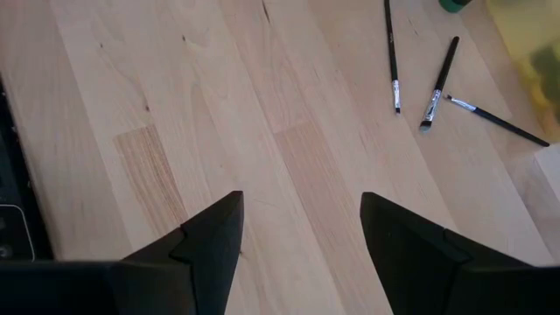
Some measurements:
closer to camera: pixel (x=310, y=145) or pixel (x=369, y=19)? -> Pixel (x=310, y=145).
Depth to pixel (x=182, y=182), please. Use meters. Round it. -> 0.24 m.
Using depth, how far is pixel (x=310, y=145) from pixel (x=92, y=232)? Use meters. Round it. -> 0.19 m.
is pixel (x=344, y=59) more distant from the lens than pixel (x=92, y=232) -> Yes.
How far into the scene is pixel (x=169, y=228), counting from the camera? Use meters. Round it. -> 0.23 m.
I want to know how far pixel (x=538, y=188) is from the camera. Use meters. Round it. -> 0.32 m.
Report the point-to-point distance between pixel (x=369, y=19) and pixel (x=344, y=59). Use meters. Round it. -> 0.06 m.
